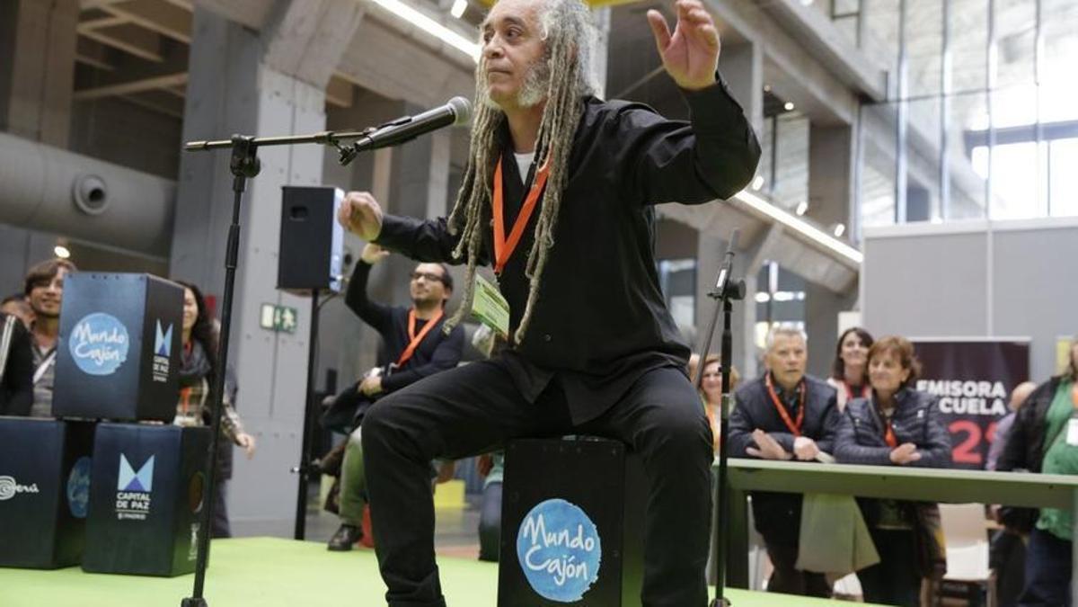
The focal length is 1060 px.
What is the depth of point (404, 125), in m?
2.43
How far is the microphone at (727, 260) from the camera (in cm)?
308.8
